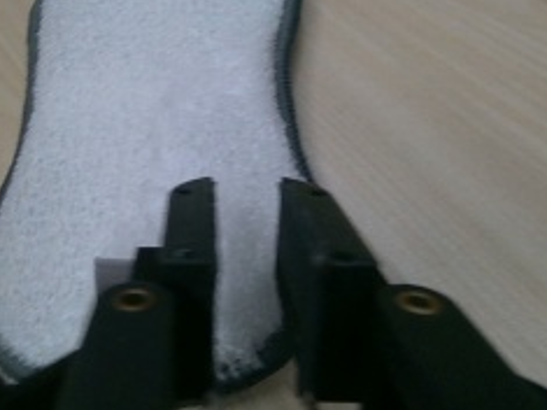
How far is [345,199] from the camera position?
0.488ft

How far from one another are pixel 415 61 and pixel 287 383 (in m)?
0.111

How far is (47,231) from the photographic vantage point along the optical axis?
0.136 m

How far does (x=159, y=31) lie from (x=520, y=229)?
0.123 meters

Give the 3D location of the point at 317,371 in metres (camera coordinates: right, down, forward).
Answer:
(0.006, 0.025, 0.078)

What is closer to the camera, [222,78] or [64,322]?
[64,322]

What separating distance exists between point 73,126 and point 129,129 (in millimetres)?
18

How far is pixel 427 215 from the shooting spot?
14.6 cm

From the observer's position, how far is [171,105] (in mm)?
153

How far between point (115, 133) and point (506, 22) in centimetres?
13.1

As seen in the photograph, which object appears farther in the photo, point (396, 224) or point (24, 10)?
point (24, 10)

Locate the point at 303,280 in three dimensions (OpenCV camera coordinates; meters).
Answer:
(0.004, 0.012, 0.081)

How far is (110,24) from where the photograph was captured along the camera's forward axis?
0.549 feet

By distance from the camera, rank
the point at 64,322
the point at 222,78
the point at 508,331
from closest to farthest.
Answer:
1. the point at 64,322
2. the point at 508,331
3. the point at 222,78

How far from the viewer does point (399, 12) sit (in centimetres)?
17.9

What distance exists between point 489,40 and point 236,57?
0.081 metres

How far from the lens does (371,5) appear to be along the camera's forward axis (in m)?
0.181

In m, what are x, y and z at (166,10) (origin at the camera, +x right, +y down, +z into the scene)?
(-0.037, -0.067, 0.169)

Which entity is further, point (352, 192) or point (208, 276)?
point (352, 192)

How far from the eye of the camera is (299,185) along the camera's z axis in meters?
0.099

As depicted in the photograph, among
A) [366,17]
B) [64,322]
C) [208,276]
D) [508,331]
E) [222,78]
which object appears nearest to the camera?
[208,276]

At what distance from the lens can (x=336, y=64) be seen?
17.0cm
